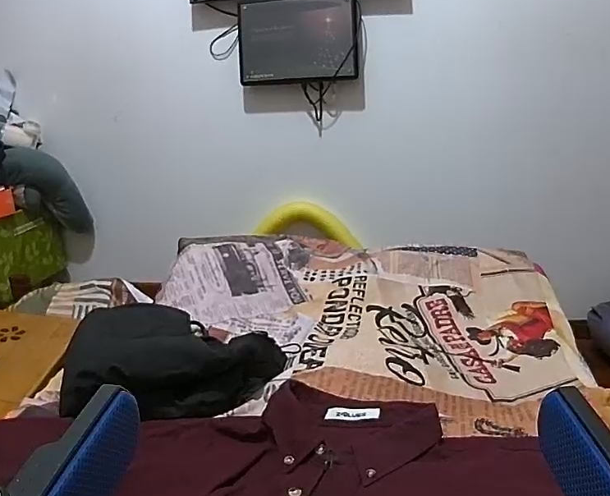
[INFO] the surface at (330, 195) z distance from camera: 177 centimetres
[INFO] far object the surface at (144, 71) vs the surface at (469, 342): the surface at (144, 71)
[INFO] the surface at (563, 204) observed depth: 163 centimetres
[INFO] front-most of the surface at (335, 236), the surface at (285, 12): the surface at (285, 12)
[INFO] depth to the surface at (502, 315): 86 centimetres
